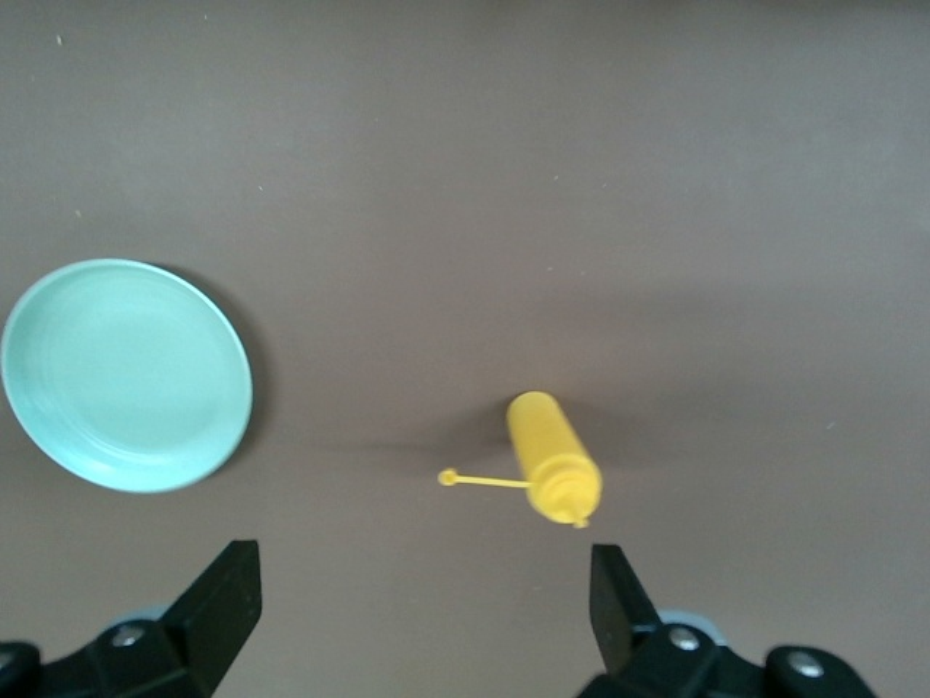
distance from fingertips to the mint-green plate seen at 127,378? No need to be exact.
Answer: 42 cm.
Gripper aimed at the yellow squeeze bottle seen at 560,471, within 3.4 cm?
Answer: Nope.
How much more forward travel do the fingers need to be level with the yellow squeeze bottle seen at 560,471? No need to be exact.
Answer: 20 cm.
